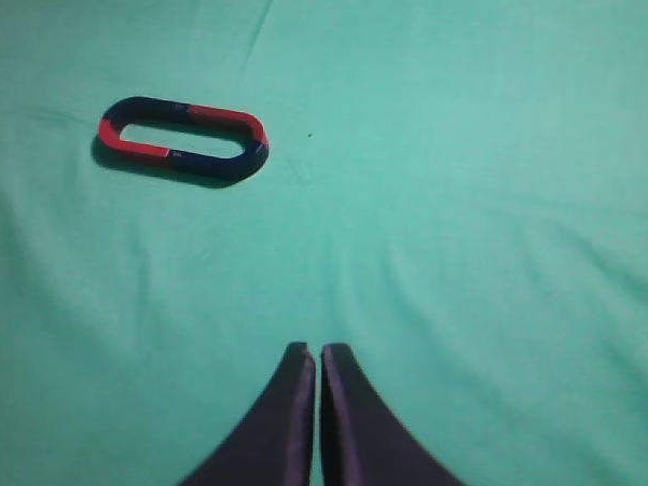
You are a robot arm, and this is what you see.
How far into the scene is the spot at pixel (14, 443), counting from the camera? 0.38m
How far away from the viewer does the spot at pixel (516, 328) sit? 0.39m
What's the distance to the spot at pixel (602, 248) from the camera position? 0.41m
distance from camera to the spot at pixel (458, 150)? 0.46m
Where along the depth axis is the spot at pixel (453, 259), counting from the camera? 0.42m
